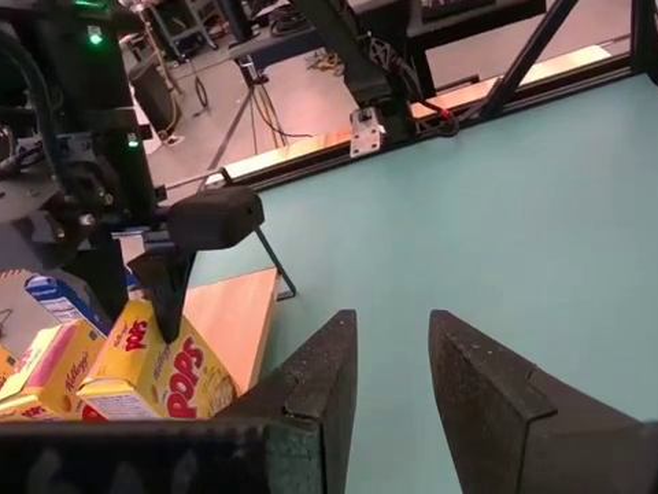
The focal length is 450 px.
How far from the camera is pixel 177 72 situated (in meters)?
5.145

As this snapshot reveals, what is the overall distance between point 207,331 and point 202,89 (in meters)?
4.804

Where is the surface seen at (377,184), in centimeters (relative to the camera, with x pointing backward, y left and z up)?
(-65.3, -7.2, 9.2)

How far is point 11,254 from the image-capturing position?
0.226 meters

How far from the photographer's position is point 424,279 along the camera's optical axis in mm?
476

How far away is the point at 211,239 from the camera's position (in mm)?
260

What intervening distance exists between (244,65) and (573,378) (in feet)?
3.493

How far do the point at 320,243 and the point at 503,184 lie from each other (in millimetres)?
247

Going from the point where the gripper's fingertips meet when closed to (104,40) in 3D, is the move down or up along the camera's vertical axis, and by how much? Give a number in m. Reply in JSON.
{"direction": "up", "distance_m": 0.136}

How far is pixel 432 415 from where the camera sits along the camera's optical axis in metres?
0.359

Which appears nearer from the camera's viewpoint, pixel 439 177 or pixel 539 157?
pixel 539 157

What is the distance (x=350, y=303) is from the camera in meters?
0.492

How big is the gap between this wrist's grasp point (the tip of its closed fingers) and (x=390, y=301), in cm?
36.8

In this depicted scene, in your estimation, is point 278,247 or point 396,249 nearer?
point 396,249

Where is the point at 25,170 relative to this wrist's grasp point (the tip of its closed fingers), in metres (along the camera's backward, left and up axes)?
(-0.141, 0.181, 0.061)

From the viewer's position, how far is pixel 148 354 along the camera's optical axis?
295mm

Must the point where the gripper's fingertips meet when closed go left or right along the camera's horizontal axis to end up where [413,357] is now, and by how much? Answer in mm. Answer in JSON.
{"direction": "right", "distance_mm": 62}

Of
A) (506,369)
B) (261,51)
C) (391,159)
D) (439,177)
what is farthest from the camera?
(261,51)

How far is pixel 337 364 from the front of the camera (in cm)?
7.6

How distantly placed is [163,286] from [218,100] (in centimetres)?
467.0

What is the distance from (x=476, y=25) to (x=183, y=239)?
0.941 meters

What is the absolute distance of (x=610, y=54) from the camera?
0.670 meters

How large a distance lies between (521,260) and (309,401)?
1.414 feet

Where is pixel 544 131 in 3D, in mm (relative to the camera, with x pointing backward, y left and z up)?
(-597, -299, 160)

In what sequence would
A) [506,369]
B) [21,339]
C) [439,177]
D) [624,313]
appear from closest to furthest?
1. [506,369]
2. [624,313]
3. [439,177]
4. [21,339]

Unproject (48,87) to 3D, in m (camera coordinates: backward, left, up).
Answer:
(-0.247, 0.151, 0.086)

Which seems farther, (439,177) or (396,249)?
(439,177)
